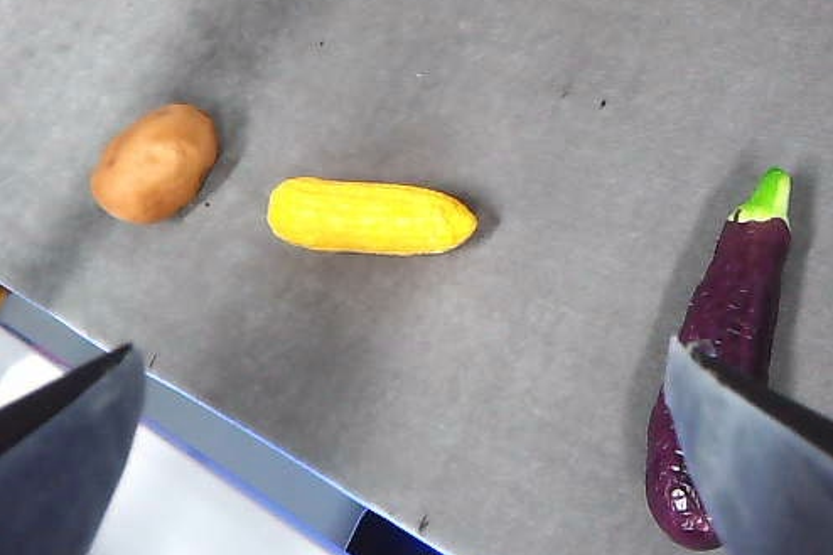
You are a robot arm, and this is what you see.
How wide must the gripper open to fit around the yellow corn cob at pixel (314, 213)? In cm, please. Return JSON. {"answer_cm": 4.0}
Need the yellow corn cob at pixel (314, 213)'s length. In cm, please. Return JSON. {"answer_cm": 12.7}
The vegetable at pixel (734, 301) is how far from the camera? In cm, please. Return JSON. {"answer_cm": 33.9}
